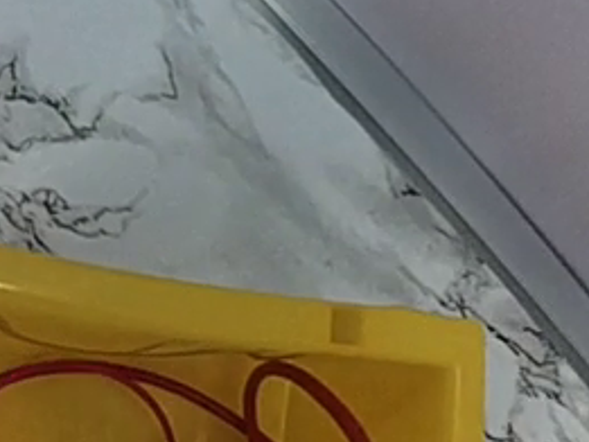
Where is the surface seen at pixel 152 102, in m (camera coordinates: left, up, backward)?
(0.040, 0.033, -0.217)

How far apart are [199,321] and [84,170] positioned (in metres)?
0.090

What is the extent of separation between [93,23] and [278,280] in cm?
9.1

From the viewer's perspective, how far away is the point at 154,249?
0.211 m

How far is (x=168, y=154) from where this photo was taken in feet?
0.711

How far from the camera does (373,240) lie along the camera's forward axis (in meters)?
0.241

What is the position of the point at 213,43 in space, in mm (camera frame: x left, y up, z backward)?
(24, 53, -228)

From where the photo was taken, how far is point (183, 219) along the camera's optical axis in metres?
0.216

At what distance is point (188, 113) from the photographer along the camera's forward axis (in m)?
0.221

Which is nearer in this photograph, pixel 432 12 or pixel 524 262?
pixel 432 12

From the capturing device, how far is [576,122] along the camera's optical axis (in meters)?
0.236

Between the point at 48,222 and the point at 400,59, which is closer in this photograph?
the point at 48,222

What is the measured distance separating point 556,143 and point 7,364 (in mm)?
181

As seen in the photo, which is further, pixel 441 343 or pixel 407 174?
pixel 407 174

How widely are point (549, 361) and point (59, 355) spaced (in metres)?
0.169

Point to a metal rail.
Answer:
[427, 120]

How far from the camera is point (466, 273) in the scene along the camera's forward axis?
0.839 ft

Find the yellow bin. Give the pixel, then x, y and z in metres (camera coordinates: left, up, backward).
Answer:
(66, 301), at (0.037, -0.013, -0.122)

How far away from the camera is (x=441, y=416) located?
0.492 feet
